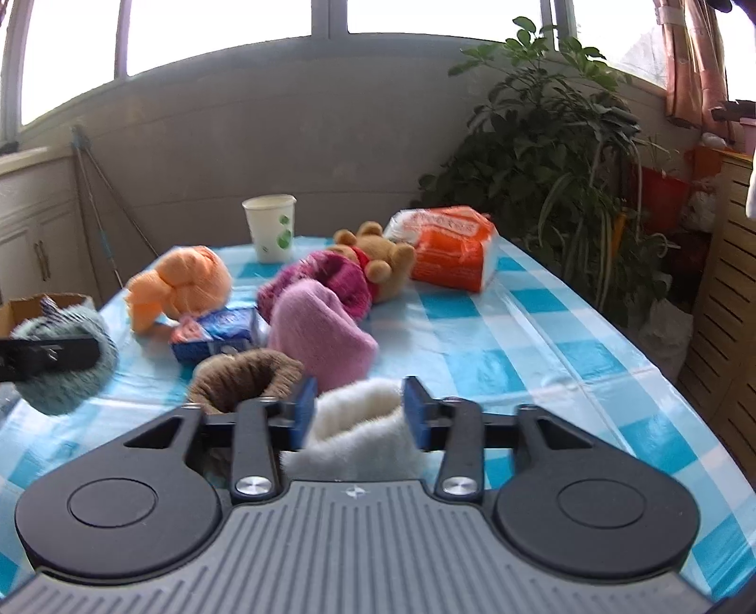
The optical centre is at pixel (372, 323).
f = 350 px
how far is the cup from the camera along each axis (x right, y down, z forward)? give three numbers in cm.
(-11.2, -8.9, 42.9)
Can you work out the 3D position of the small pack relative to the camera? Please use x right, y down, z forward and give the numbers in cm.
(-11.1, 2.8, 26.0)
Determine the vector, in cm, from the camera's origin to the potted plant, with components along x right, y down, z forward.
(40.5, -34.0, 64.0)
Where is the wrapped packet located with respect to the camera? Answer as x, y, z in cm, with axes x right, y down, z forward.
(10.0, -5.4, 35.9)
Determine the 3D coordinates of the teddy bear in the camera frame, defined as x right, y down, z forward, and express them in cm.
(1.7, -3.3, 30.8)
